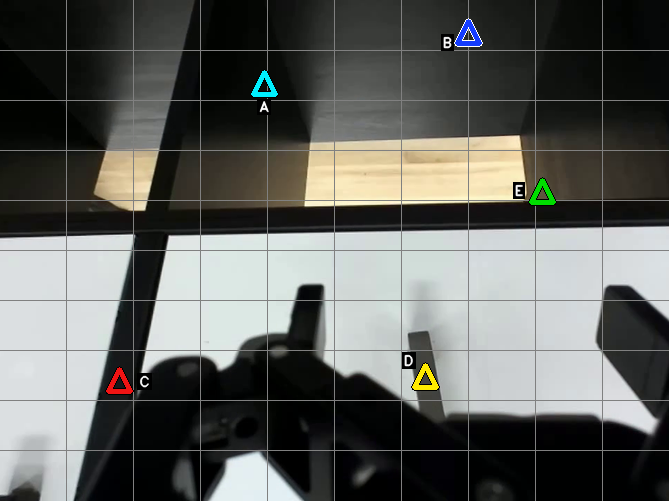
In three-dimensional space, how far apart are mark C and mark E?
0.561 m

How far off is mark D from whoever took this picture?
0.258 m

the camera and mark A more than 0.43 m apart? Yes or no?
yes

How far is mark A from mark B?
0.263 m

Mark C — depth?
0.309 m

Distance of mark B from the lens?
0.631 m

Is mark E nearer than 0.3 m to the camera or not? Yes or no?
no

